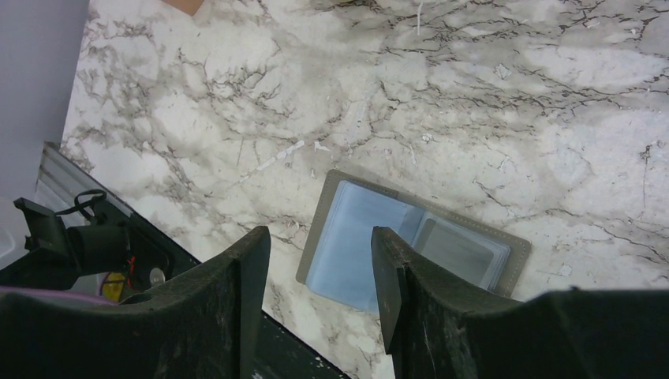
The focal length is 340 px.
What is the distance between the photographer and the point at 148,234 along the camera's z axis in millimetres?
442

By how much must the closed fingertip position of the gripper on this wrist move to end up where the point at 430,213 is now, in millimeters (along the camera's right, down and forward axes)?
(78, -2, 113)

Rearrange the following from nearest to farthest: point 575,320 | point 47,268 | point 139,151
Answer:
point 575,320 < point 47,268 < point 139,151

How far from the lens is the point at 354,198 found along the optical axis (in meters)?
0.261

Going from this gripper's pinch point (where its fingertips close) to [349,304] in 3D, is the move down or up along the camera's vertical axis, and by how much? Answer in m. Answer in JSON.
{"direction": "down", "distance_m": 0.072}

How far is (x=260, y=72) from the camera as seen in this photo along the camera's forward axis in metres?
0.350

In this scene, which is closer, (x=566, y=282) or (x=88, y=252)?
(x=566, y=282)

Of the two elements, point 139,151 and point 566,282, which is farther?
point 139,151

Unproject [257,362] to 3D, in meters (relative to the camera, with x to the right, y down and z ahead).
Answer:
(-0.083, 0.178, 0.353)

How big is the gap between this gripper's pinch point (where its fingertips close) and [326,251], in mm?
124

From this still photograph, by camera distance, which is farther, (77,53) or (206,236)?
(77,53)

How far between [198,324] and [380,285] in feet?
0.242

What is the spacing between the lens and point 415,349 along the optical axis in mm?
77

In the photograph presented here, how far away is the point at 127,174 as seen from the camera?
468 mm

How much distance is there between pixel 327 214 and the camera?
0.906ft

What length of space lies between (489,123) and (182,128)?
0.340 meters

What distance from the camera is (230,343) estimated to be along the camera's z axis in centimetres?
9.0

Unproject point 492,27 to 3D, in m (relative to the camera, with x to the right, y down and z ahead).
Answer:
(0.112, -0.118, 0.243)

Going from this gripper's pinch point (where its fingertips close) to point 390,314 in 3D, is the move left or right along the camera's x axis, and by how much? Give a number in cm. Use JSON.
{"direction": "right", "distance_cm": 2.3}

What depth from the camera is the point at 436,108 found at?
0.263m

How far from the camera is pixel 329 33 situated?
1.017ft

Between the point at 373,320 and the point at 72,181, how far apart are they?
0.540 m

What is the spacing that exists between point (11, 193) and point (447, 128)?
72.3 centimetres

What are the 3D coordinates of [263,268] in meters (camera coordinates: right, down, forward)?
(-0.029, 0.030, 0.133)

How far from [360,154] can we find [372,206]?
0.182ft

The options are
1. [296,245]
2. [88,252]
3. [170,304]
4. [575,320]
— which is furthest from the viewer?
[88,252]

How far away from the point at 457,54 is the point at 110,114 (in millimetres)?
480
